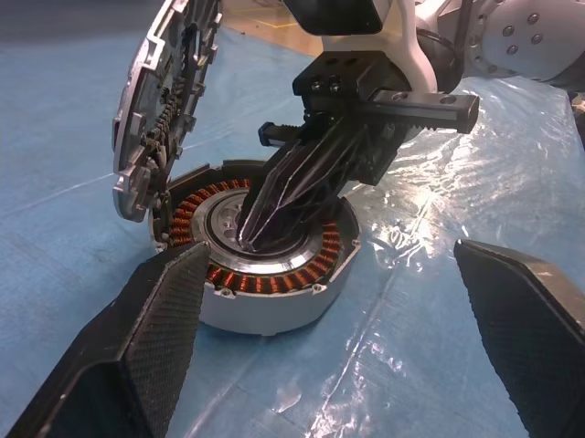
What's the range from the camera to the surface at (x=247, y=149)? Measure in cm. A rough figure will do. 27 centimetres
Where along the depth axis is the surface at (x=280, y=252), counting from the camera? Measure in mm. 151 millimetres
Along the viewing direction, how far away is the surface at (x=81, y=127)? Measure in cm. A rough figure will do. 26 centimetres
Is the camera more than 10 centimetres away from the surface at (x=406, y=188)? yep
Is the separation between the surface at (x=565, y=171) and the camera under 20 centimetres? nope
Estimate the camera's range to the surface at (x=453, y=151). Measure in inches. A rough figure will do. 13 inches
